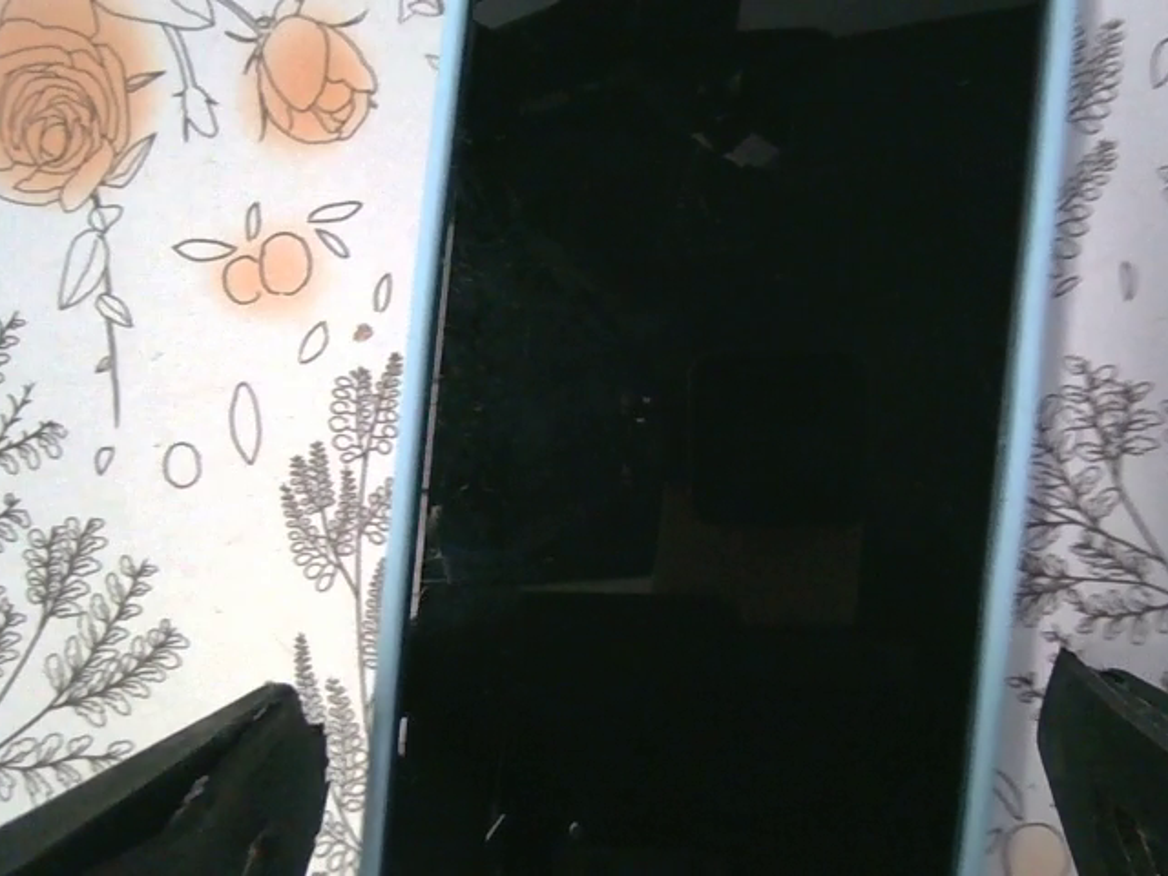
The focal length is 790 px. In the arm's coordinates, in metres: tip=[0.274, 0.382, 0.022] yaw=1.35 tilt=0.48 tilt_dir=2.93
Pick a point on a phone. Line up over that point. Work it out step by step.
Phone: pixel (723, 457)
Going straight down, the gripper lands at: (697, 704)
Error right in the image ≈ 0.004 m
Error up in the image ≈ 0.033 m
Image right, in the arm's axes = (cos(yaw), sin(yaw)) = (cos(1.35), sin(1.35)) = (0.219, 0.976)
Image up, in the arm's axes = (-sin(yaw), cos(yaw)) = (-0.976, 0.219)
Move = error right × image right + error up × image up = 0.004 × (0.219, 0.976) + 0.033 × (-0.976, 0.219) = (-0.031, 0.011) m
Target = tip + move = (0.274, 0.382) + (-0.031, 0.011) = (0.243, 0.393) m
Distance to move = √((-0.031)² + 0.011²) = 0.033 m
Already lined up (within 0.02 m)? 0.033 ≥ 0.02, so no
